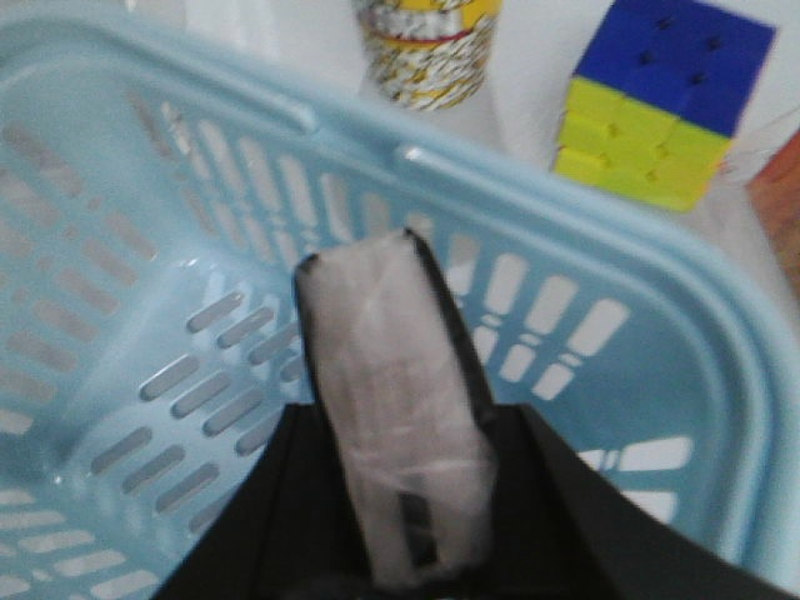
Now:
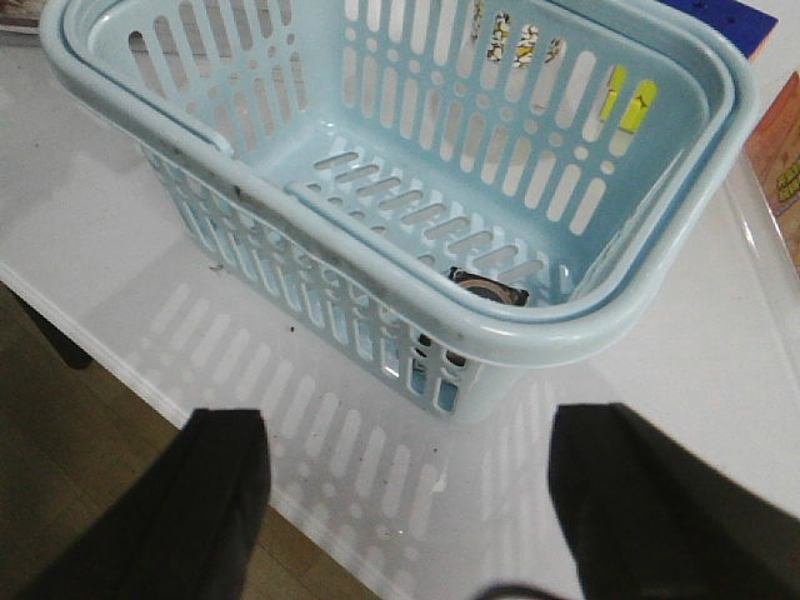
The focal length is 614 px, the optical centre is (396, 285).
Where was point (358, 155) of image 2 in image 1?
[243, 297]
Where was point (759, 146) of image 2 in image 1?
[768, 200]
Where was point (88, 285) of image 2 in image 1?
out of view
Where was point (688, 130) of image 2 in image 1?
[687, 395]
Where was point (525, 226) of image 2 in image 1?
hidden
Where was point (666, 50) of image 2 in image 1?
[641, 269]
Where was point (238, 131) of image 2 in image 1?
[55, 344]
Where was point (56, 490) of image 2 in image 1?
hidden
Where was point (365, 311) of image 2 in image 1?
out of view
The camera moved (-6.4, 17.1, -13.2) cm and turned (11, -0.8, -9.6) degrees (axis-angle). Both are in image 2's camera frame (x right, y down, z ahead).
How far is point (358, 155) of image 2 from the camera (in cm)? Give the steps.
Same point in image 1: (243, 297)
Lens distortion: small
Without the rotation = (243, 297) rotated by (-11, 0.8, 9.6) degrees = (240, 390)
Disparity in y = 390 - 155 = 235 px
Pixels from centre = 390 - 285 = 105 px
Depth = (focal length * move down - pixels from centre * move ahead) / disparity = (614 * 17.1 - 105 * (-13.2)) / 235 = (10499.4 - (-1386)) / 235 = 11885.4 / 235 = 50.6 cm
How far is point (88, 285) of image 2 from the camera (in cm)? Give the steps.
Same point in image 1: out of view, so can't triangulate
Depth: about 43.4 cm
